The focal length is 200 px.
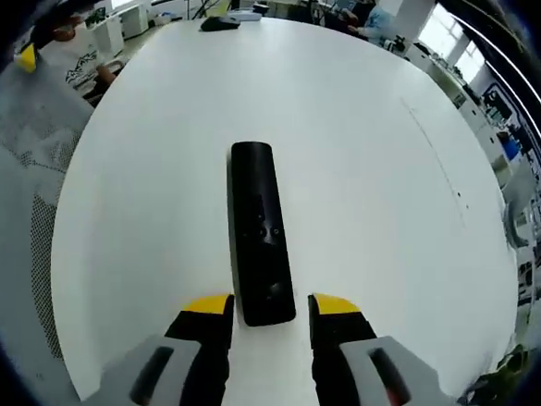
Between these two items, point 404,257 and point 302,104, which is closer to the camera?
point 404,257

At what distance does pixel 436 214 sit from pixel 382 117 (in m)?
0.17

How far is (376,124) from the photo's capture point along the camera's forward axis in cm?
24.9

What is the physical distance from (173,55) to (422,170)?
49.8cm

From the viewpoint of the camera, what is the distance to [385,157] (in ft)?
0.73

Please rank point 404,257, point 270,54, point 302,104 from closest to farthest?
point 404,257 < point 302,104 < point 270,54

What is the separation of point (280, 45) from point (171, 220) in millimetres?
415

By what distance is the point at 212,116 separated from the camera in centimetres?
20.8

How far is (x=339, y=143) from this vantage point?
216 mm

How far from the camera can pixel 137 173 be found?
0.548 feet

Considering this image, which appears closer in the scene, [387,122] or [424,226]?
[424,226]

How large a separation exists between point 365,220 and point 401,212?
6.0 cm

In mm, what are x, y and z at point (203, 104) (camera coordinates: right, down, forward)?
(-84, -125, 215)

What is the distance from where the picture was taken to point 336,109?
9.62 inches

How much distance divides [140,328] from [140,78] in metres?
0.37

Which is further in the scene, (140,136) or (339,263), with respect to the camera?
(140,136)

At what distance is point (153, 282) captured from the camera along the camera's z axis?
0.13 metres

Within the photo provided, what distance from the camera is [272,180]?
16.1cm

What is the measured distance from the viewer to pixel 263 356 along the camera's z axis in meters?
0.12

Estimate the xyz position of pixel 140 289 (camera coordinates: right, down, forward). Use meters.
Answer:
(-0.111, 0.072, 0.126)

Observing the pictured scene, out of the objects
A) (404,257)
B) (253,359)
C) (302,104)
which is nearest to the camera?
(253,359)

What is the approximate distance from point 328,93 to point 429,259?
10.85 inches

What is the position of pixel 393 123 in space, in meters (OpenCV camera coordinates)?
(0.208, -0.137, 0.262)
